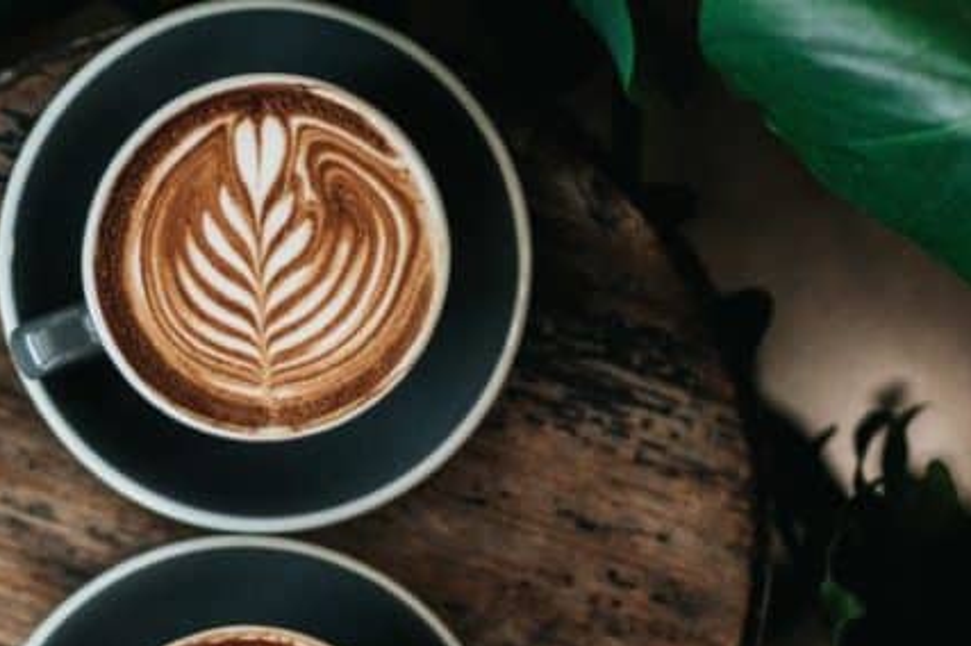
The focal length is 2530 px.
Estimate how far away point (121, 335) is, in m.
0.67
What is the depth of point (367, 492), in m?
0.68
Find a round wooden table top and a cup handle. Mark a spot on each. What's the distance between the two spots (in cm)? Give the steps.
Round wooden table top: at (14, 526), depth ≈ 70.1 cm
Cup handle: at (55, 342), depth ≈ 66.1 cm
Difference in the image plane ≈ 5.0 cm
Depth difference = 70.1 − 66.1 = 4.0 cm
Distance = √(difference in the image plane² + depth difference²) = √(5.0² + 4.0²) = 6.4 cm
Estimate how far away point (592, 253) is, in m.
0.70
